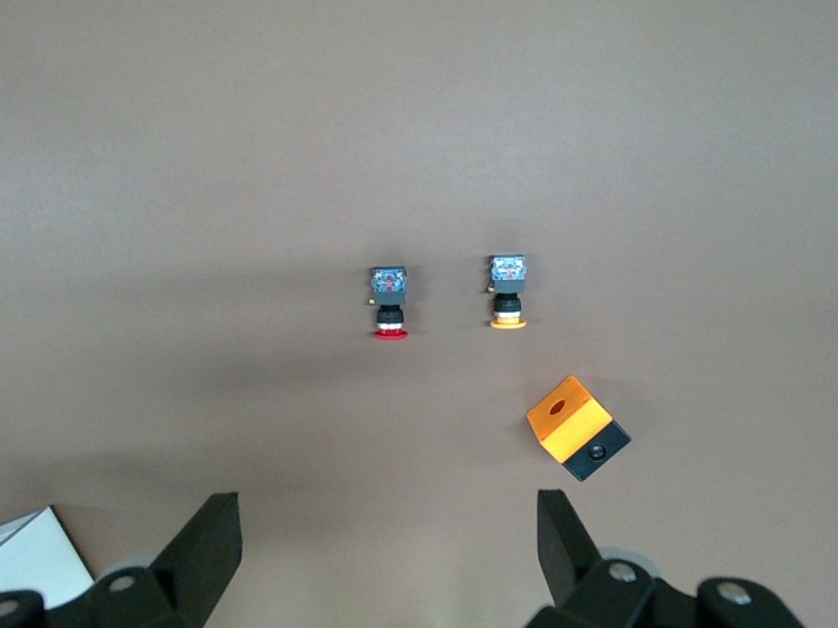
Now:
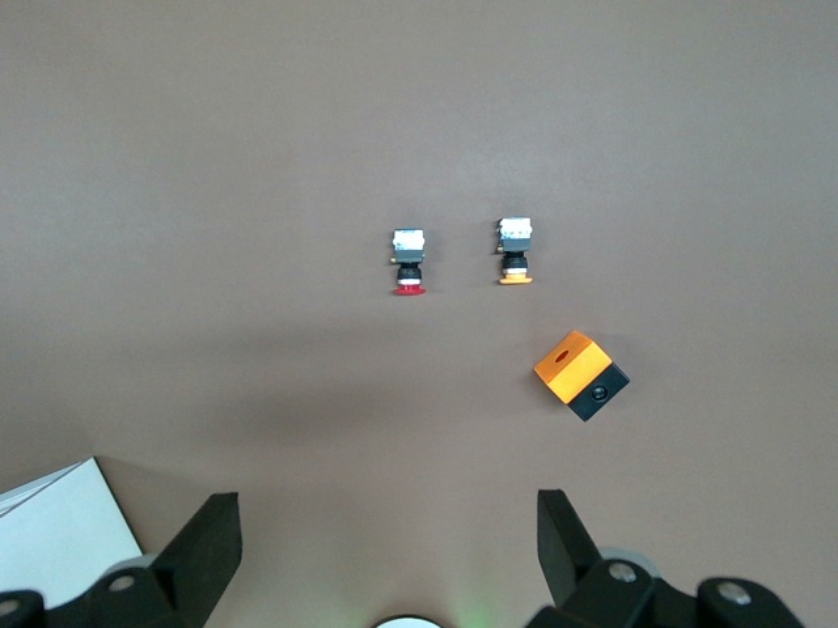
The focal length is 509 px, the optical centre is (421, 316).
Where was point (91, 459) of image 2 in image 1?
[47, 509]
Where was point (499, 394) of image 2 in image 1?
[488, 441]
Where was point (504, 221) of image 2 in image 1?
[496, 261]
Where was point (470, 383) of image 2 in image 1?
[457, 430]
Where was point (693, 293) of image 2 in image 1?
[702, 336]
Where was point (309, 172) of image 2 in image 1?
[277, 200]
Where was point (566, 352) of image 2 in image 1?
[562, 403]
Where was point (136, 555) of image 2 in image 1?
hidden
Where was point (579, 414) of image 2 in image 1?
[574, 473]
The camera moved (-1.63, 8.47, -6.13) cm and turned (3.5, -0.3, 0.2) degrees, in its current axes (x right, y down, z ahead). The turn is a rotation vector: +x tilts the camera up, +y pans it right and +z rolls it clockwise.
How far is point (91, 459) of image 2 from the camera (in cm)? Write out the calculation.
Same point in image 1: (47, 509)
Lens distortion: small
Without the rotation = (47, 509) rotated by (-3.5, 0.3, -0.2) degrees = (42, 546)
Shift in y = 546 - 459 = 87 px
Pixels from centre = 546 - 316 = 230 px
Depth = (focal length * move down - pixels from centre * move ahead) / shift = (509 * 8.47 - 230 * (-6.13)) / 87 = (4311.23 - (-1409.9)) / 87 = 5721.13 / 87 = 65.8 cm
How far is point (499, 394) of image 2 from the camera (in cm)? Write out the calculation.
Same point in image 1: (488, 441)
Lens distortion: small
Without the rotation = (488, 441) rotated by (-3.5, 0.3, -0.2) degrees = (492, 474)
Shift in y = 474 - 394 = 80 px
Pixels from centre = 474 - 316 = 158 px
Depth = (focal length * move down - pixels from centre * move ahead) / shift = (509 * 8.47 - 158 * (-6.13)) / 80 = (4311.23 - (-968.54)) / 80 = 5279.77 / 80 = 66.0 cm
